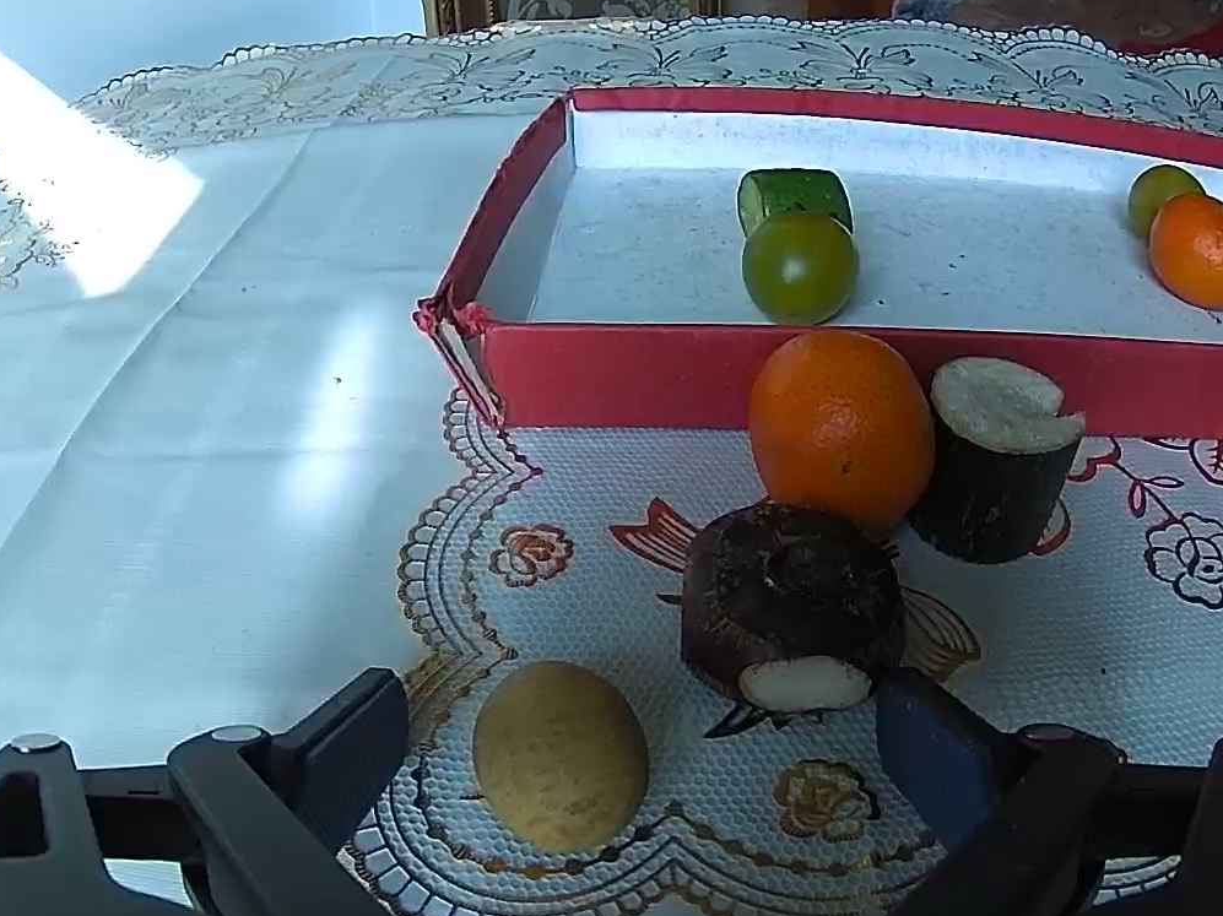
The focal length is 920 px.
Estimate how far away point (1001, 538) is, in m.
0.186
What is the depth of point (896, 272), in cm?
29.2
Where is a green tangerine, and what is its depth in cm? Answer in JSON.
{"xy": [799, 267], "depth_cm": 24.6}
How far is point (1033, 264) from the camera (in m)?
0.298
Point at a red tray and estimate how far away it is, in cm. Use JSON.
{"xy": [981, 345], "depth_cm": 19.7}
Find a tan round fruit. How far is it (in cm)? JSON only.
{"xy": [563, 770], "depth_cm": 13.1}
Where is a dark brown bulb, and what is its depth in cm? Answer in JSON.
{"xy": [796, 605], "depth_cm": 15.6}
